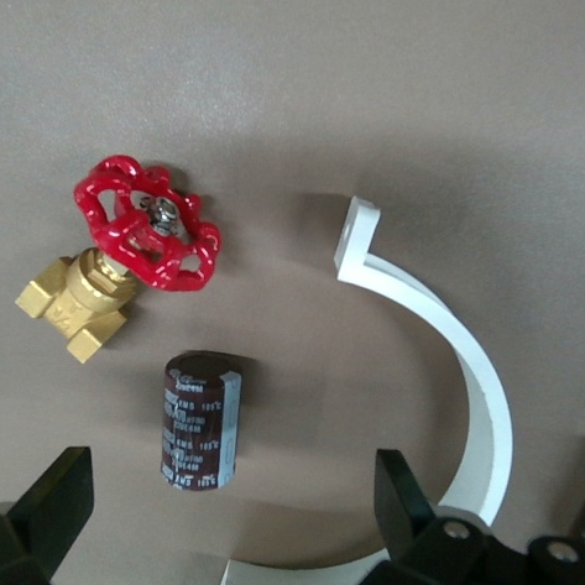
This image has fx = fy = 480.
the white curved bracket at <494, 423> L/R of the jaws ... Right
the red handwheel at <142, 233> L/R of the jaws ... Left
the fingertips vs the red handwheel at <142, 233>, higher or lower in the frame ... Lower
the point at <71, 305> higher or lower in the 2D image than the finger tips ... Higher
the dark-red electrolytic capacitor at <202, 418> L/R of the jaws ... Left
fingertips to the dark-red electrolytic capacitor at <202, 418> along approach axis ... 1 centimeter
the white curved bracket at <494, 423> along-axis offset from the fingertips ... 1 centimeter
